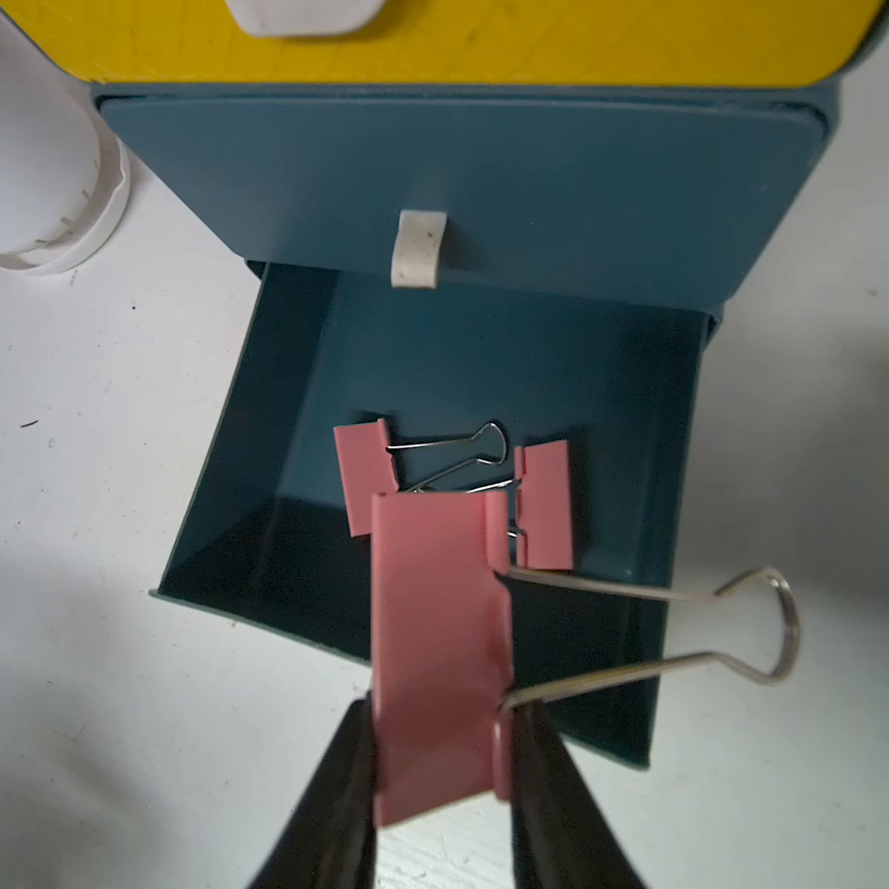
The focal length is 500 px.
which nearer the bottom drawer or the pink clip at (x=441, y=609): the pink clip
